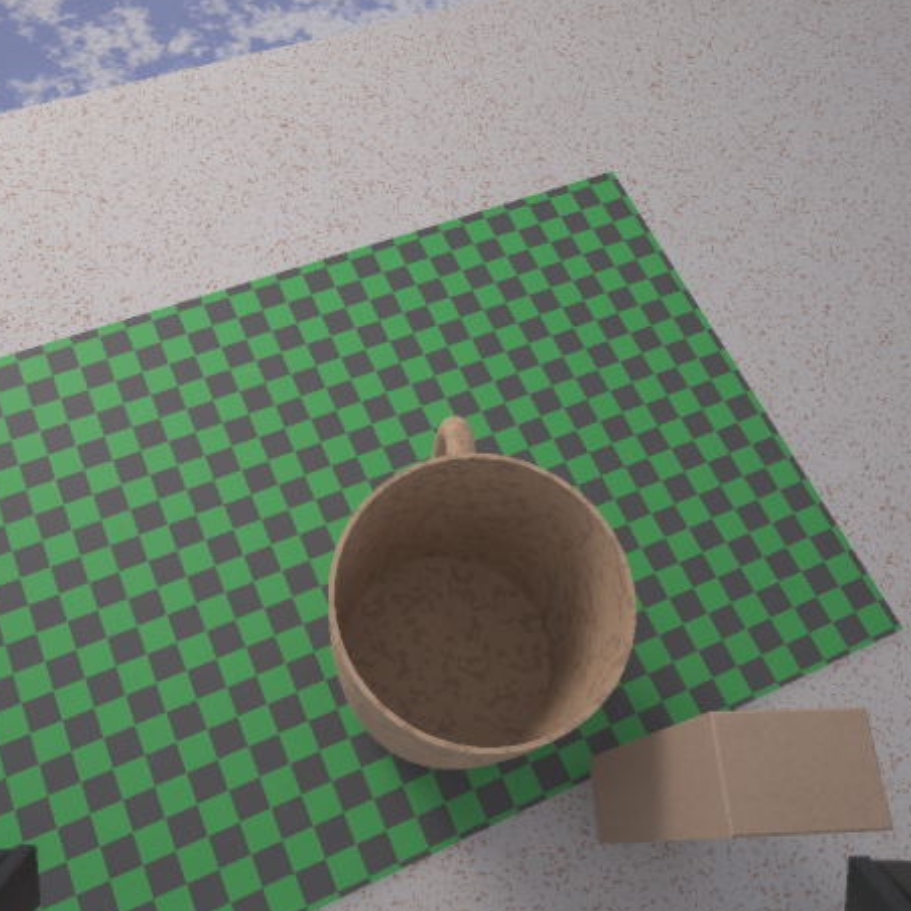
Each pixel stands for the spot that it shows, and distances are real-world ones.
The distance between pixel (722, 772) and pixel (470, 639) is 136 millimeters.
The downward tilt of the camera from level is 64°.
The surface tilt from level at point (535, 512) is 89°.
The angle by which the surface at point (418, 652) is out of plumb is 90°.
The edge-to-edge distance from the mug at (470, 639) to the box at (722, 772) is 21 millimeters.
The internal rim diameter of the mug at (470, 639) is 90 millimeters.
